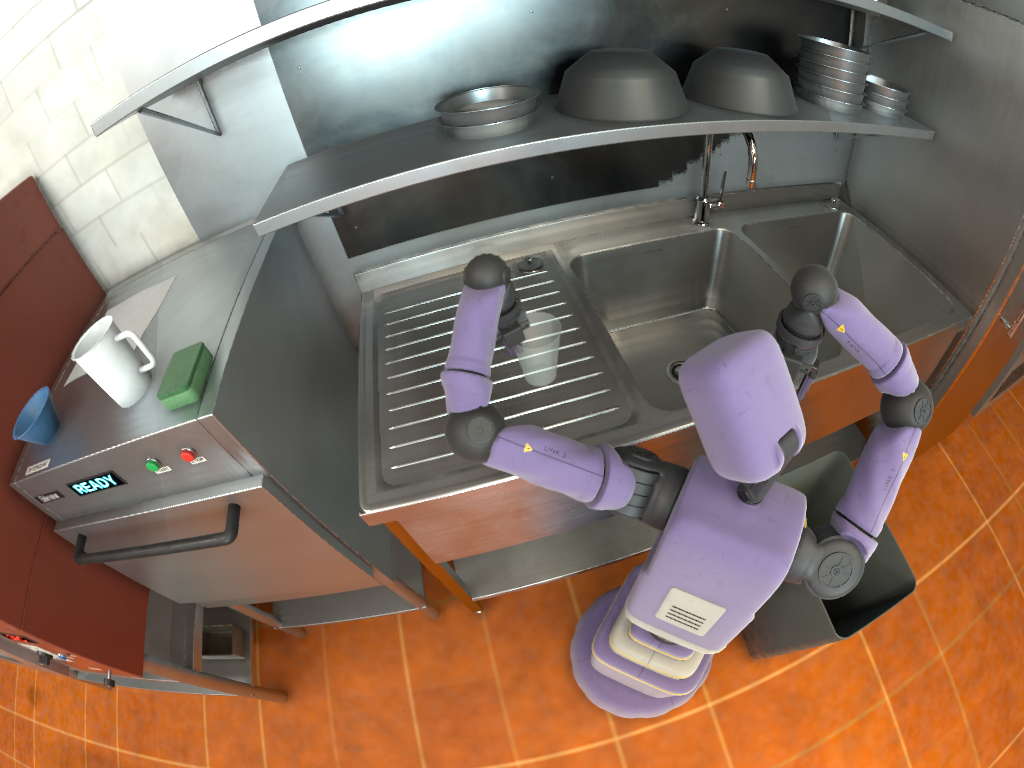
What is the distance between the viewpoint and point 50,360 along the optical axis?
66.4 cm

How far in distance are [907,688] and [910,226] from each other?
5.105 feet

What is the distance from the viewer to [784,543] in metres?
0.46

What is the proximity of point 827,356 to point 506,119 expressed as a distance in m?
0.85

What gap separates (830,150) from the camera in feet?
3.56

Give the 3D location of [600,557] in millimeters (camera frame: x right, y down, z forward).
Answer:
(268, 526, 1289)

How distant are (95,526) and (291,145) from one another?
2.936 feet

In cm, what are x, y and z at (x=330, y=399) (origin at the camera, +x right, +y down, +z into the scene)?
(-40.8, 3.5, 96.5)

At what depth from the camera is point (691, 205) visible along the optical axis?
3.787 ft

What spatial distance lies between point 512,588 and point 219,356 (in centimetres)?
104.4

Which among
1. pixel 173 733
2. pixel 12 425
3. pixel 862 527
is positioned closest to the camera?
pixel 862 527

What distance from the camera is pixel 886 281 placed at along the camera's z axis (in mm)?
1070

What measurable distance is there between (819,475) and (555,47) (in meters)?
1.24

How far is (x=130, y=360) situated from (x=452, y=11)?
0.88m

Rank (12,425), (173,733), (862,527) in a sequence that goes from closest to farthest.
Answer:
(862,527)
(12,425)
(173,733)

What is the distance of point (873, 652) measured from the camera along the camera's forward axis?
1019 millimetres

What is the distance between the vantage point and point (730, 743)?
97.3cm

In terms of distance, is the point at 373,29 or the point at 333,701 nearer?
the point at 373,29

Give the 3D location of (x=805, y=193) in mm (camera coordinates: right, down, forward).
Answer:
(961, -624, 1178)

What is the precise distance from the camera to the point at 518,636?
1336mm

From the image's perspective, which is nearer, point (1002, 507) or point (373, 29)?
point (373, 29)

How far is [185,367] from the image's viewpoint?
1.711 ft

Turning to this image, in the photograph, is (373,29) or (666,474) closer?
(666,474)
